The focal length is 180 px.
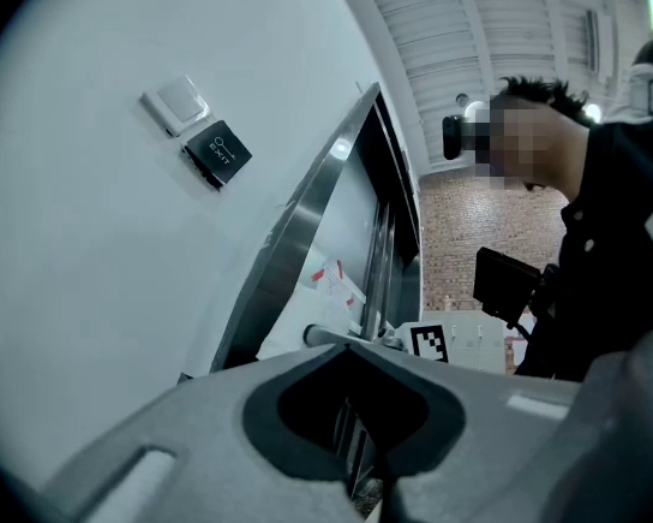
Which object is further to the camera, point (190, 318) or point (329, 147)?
point (329, 147)

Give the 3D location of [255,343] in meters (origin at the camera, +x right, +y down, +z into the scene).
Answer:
(-0.105, 0.117, 0.245)

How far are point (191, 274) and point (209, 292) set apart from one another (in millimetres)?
36

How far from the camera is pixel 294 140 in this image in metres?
0.42

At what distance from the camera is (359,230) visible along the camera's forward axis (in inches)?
47.30

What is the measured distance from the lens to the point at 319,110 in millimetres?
527

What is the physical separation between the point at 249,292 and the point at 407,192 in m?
2.09

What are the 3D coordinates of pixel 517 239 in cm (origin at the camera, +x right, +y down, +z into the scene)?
(320.4, -36.3, 206.6)

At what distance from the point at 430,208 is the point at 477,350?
10.001 ft

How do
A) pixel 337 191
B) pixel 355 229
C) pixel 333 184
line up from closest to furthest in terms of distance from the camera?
pixel 333 184, pixel 337 191, pixel 355 229

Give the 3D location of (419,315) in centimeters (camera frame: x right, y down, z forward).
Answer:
(105.0, 62.8, 185.5)

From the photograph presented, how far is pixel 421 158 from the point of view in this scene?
160.37 inches

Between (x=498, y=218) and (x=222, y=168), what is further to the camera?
(x=498, y=218)

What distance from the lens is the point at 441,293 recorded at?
2.31 metres

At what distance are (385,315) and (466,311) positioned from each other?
1.24 meters

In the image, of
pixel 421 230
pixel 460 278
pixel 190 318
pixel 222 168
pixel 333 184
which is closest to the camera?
pixel 190 318

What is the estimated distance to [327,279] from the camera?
82.7 cm

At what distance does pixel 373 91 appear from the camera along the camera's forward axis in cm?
111.9

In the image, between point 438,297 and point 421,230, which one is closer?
point 438,297

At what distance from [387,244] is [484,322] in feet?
4.72

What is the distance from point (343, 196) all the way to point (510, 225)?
11.283 ft

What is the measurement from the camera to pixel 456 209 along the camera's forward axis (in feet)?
10.16

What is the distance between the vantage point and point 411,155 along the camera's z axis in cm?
405.3
